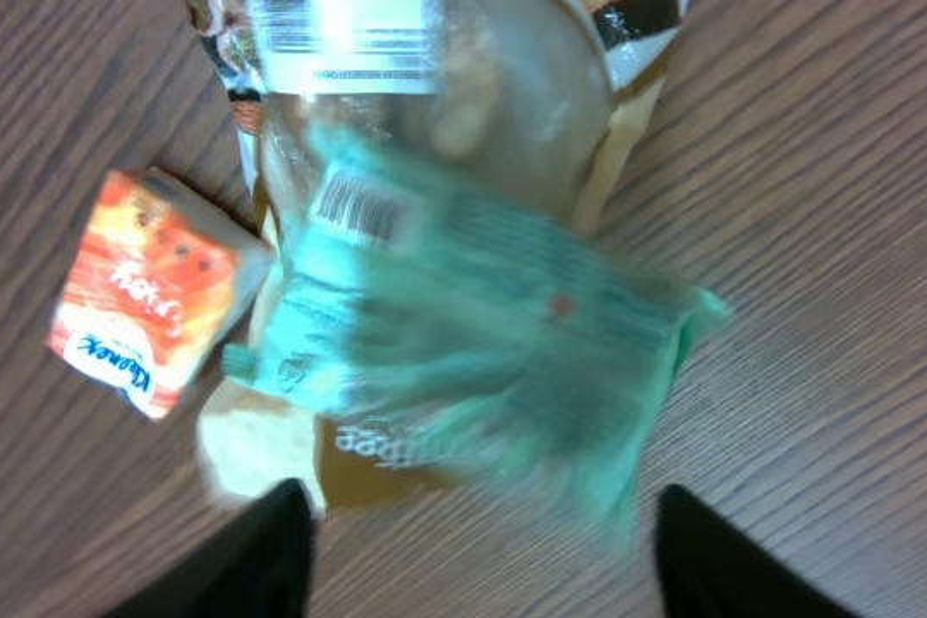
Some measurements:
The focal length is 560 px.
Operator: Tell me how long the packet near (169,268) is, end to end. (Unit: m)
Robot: 0.076 metres
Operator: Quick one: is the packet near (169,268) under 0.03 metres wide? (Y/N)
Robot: N
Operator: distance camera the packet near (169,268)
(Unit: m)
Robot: 0.183 metres
